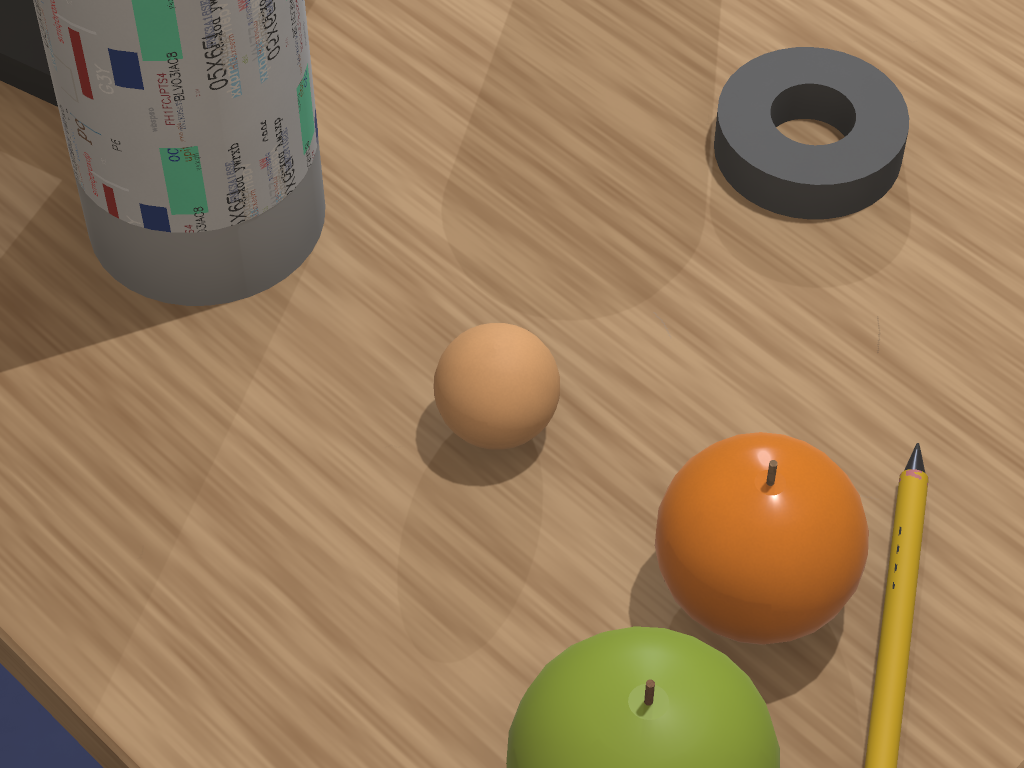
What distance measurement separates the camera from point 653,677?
0.615 m

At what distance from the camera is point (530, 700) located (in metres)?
0.629

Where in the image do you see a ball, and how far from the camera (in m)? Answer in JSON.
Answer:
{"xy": [497, 386], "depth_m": 0.720}

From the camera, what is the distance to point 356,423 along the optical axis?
75.8 centimetres

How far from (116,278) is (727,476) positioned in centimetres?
25.2

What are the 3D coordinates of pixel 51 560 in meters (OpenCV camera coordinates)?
(-0.152, 0.058, 0.724)

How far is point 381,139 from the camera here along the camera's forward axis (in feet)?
2.754

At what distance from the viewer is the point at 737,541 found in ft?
2.171

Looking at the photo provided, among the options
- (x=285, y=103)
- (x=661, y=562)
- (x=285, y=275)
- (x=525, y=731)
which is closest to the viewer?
(x=525, y=731)

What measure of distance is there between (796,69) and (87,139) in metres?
0.272

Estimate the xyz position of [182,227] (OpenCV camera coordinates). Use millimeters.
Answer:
(-113, -54, 756)

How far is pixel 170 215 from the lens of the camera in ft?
2.464

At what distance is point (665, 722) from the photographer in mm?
606

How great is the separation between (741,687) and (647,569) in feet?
0.338

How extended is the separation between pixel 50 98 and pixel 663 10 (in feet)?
0.803

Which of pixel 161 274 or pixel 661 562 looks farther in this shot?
pixel 161 274

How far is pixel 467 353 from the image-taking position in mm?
725

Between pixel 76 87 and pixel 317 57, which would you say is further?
pixel 317 57
